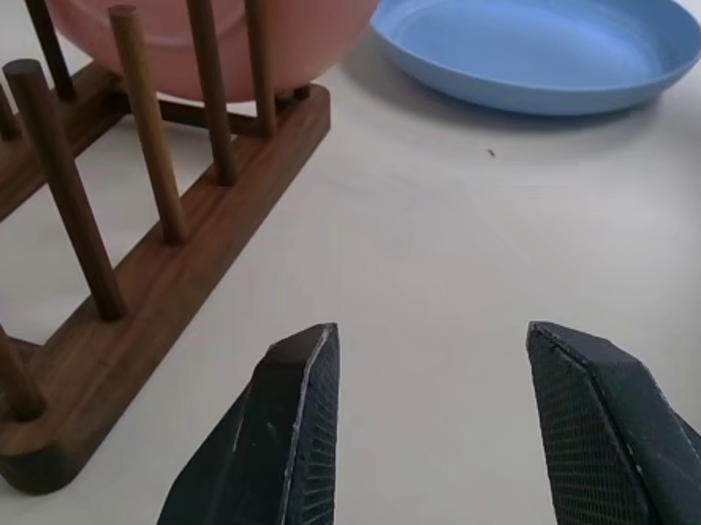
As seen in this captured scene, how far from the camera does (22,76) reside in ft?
0.484

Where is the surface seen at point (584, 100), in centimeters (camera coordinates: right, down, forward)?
(11.9, -8.3, 31.7)

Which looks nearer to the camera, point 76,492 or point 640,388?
point 640,388

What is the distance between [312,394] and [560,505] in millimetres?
41

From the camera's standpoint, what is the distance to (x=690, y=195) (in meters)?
0.292

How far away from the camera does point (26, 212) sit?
273mm

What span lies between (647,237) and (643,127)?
100 mm

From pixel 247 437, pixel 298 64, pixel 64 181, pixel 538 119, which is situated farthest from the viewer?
pixel 538 119

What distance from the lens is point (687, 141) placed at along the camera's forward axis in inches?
12.89

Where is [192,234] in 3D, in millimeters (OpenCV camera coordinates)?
(-58, -10, 234)

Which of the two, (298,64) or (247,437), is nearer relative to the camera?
(247,437)

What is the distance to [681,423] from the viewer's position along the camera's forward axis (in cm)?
6.9

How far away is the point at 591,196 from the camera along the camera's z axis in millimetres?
288

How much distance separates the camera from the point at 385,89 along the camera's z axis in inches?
14.13

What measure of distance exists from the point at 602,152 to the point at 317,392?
27.7 centimetres

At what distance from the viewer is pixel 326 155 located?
310mm

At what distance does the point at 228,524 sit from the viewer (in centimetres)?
6.1

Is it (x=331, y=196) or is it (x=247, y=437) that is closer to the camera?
(x=247, y=437)

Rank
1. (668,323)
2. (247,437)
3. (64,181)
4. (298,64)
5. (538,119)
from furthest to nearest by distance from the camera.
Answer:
(538,119), (298,64), (668,323), (64,181), (247,437)

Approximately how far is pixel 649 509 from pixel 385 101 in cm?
31.1

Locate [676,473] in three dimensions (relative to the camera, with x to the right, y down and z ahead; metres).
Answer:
(0.034, 0.022, 0.062)

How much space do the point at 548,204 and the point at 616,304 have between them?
6.4 cm

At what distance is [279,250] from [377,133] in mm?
101
